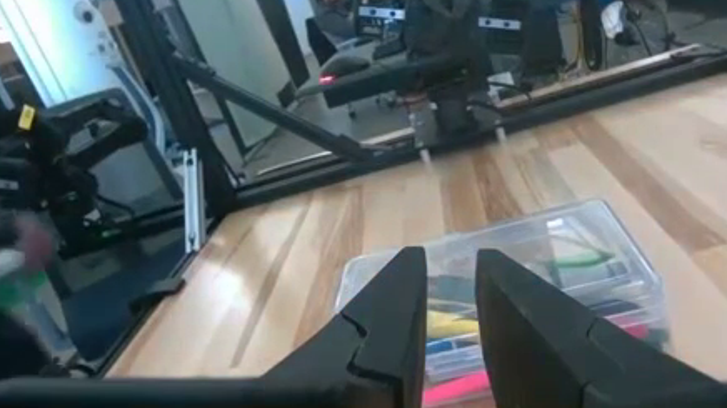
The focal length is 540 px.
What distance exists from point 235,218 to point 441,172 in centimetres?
30.2

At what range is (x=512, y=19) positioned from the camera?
56.7 centimetres

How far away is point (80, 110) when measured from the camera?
827 mm

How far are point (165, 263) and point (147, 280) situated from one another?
0.030 m

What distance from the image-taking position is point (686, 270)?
1.196ft

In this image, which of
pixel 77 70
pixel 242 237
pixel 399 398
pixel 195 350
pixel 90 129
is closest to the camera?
pixel 399 398

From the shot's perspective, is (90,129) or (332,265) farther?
(90,129)

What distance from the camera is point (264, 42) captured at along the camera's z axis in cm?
521.6

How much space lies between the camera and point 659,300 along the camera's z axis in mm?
308

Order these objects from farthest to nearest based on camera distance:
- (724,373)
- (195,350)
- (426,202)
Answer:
(426,202)
(195,350)
(724,373)

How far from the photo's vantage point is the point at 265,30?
17.136 feet

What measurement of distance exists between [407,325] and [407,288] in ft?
0.041

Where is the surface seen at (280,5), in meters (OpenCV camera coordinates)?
(-0.761, -1.847, 5.024)

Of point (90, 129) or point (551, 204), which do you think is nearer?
point (551, 204)

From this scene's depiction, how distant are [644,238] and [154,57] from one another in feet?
2.048

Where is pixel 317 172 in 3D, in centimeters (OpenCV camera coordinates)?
(-6.5, -4.7, 80.1)

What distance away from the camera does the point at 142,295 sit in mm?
622

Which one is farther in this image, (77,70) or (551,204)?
(77,70)

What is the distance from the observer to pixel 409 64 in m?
0.706

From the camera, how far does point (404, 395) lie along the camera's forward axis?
65mm

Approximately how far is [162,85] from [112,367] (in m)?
0.381

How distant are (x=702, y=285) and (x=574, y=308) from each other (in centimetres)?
33.4

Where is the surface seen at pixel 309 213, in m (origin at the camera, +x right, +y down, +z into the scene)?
(-0.068, 0.012, 0.705)
